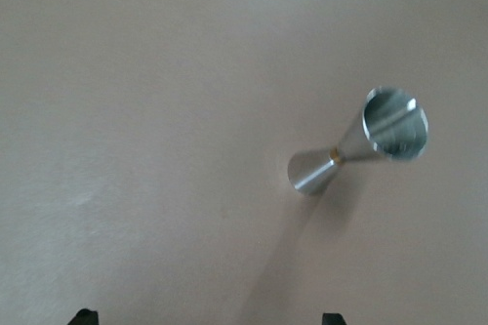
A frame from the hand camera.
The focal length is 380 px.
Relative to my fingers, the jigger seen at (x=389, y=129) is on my right.
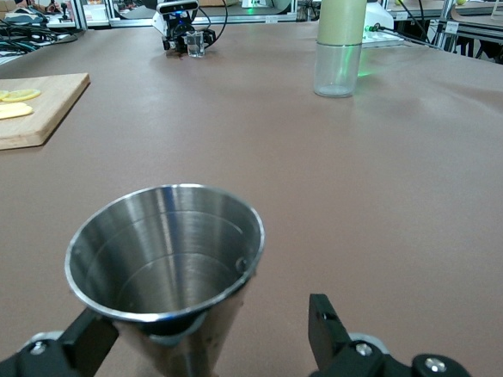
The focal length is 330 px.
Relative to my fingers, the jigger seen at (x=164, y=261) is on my left.
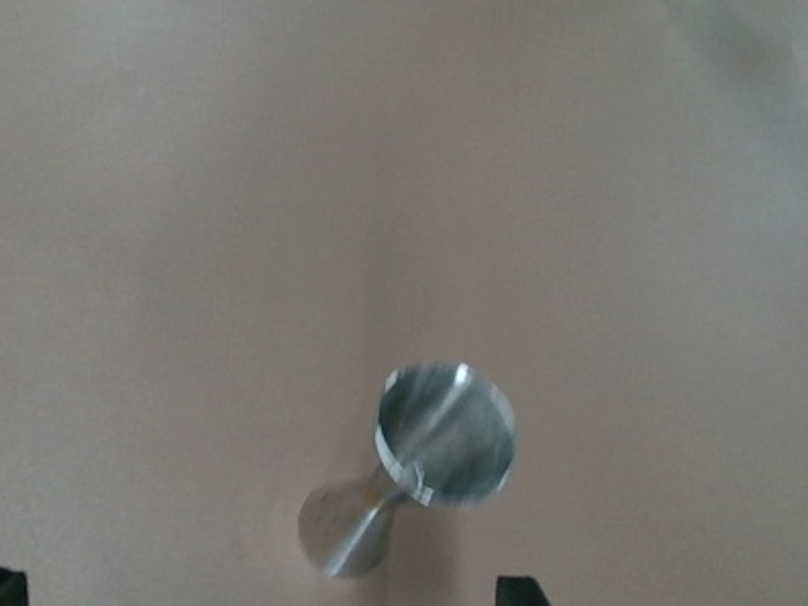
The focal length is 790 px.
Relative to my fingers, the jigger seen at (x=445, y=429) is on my right.
